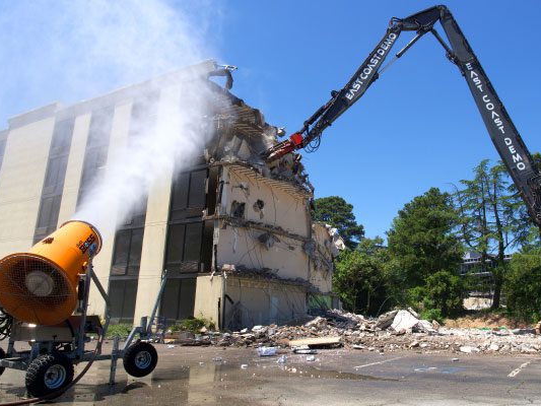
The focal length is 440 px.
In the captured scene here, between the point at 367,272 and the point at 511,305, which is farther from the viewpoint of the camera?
the point at 367,272

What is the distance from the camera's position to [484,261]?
1461 inches

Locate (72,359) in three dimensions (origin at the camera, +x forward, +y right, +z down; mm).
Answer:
(7397, -3175, 2532)

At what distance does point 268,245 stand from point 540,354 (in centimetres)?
1455

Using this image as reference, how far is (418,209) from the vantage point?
41765mm

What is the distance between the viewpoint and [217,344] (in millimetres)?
16781

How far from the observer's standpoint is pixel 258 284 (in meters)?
22.7

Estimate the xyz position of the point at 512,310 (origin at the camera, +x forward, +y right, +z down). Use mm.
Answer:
(32452, 18552, 8239)

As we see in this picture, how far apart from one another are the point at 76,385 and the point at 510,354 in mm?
11161

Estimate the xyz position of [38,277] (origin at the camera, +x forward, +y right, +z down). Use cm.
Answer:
(722, -362, 117)

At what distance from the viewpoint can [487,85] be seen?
640 inches

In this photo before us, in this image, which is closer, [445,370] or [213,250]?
[445,370]

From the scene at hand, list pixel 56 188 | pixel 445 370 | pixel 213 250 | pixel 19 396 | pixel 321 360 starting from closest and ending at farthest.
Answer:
1. pixel 19 396
2. pixel 445 370
3. pixel 321 360
4. pixel 213 250
5. pixel 56 188

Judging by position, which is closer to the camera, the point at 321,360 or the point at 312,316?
the point at 321,360

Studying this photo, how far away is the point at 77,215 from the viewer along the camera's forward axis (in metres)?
10.7

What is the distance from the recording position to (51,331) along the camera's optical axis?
7.44 metres

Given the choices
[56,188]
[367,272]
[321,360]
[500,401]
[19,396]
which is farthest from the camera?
[367,272]

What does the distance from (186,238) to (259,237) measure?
12.5 ft

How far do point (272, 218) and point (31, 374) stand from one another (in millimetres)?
19273

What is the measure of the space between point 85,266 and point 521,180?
14.7m

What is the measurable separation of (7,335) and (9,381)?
1.04 meters

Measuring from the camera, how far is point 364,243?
50944 mm

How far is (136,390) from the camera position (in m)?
7.15
